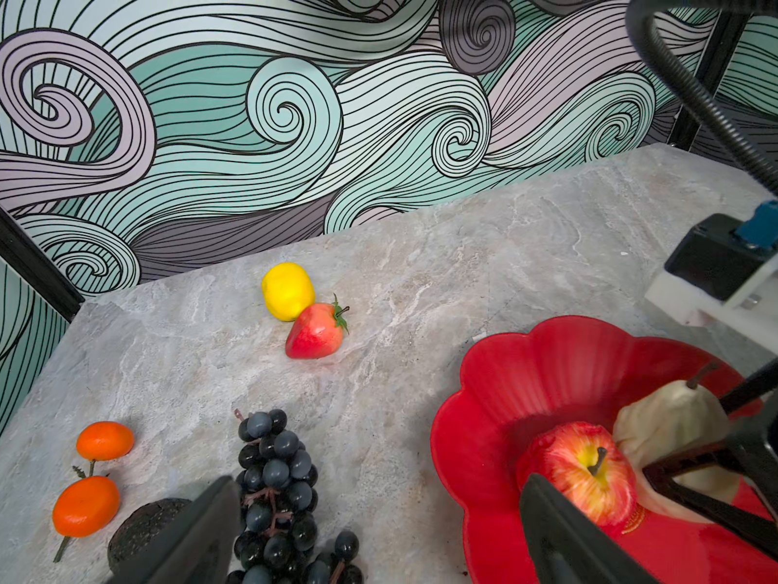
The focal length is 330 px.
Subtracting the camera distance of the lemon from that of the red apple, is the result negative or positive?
negative
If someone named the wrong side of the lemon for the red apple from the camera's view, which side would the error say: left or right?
left
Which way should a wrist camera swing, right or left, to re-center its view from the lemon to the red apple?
right
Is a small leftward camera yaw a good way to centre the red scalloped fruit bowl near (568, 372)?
no
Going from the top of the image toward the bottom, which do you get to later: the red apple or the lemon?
the red apple
